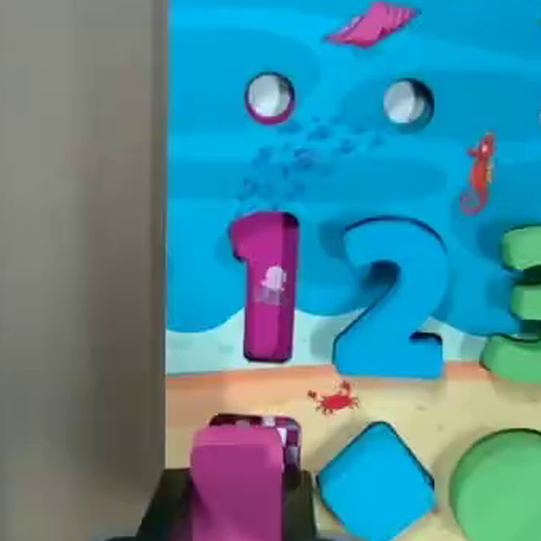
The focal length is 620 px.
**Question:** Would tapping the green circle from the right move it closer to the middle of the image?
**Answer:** yes

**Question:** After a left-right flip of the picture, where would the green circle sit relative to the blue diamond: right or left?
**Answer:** left

